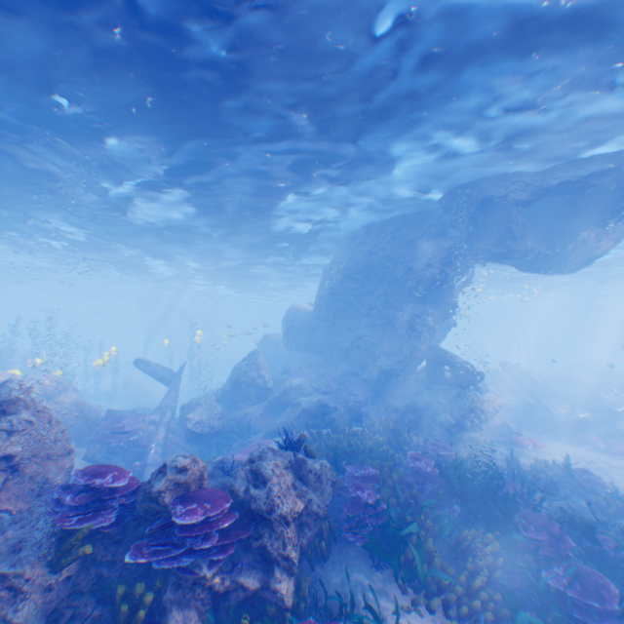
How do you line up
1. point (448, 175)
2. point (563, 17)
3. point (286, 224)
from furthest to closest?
point (286, 224)
point (448, 175)
point (563, 17)

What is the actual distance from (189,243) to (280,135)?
14705 mm

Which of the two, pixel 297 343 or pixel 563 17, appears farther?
pixel 297 343

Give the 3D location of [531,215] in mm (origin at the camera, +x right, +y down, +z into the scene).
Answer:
(10427, -4555, 14797)

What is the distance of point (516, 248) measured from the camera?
15.0 m

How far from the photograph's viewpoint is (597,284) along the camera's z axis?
3834 cm

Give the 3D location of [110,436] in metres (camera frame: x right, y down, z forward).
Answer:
(-8.23, 5.08, 12.76)

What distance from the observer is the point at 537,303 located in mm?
58781

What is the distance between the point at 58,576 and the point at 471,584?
22.8 feet

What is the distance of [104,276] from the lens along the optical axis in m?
35.8

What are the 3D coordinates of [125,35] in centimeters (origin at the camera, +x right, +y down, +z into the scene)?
(-435, -644, 727)

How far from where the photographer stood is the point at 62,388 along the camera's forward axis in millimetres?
13609

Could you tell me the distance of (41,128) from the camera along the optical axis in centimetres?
1052

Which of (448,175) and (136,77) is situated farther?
(448,175)

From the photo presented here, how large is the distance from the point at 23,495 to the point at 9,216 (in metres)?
19.2

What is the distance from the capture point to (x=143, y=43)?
7.46 meters

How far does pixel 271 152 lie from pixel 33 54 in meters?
6.75

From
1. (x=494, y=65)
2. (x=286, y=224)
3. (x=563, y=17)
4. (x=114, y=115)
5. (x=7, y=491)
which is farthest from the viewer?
(x=286, y=224)

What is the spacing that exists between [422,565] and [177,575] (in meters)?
4.38

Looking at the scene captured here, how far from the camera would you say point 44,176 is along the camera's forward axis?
13711 millimetres

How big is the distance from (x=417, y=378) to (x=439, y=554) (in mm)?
13264

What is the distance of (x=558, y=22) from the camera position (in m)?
6.91

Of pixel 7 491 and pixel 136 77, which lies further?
pixel 136 77
